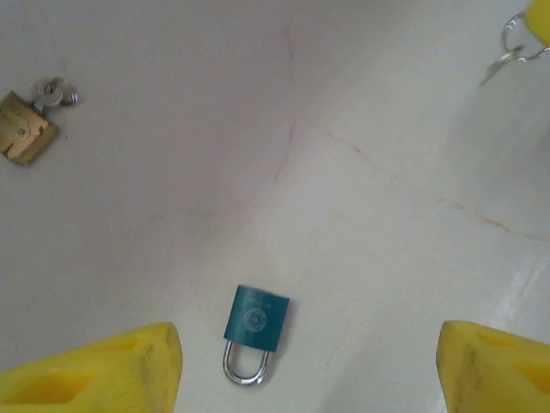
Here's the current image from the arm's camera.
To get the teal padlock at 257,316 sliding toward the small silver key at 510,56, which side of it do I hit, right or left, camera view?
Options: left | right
left

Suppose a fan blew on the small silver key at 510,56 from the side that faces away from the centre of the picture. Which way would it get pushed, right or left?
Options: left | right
left

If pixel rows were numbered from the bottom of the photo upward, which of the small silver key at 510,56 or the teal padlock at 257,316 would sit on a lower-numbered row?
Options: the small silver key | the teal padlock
the teal padlock

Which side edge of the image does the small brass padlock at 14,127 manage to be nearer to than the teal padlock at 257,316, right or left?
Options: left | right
left

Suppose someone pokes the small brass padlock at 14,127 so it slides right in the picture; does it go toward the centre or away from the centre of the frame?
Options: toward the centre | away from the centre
toward the centre

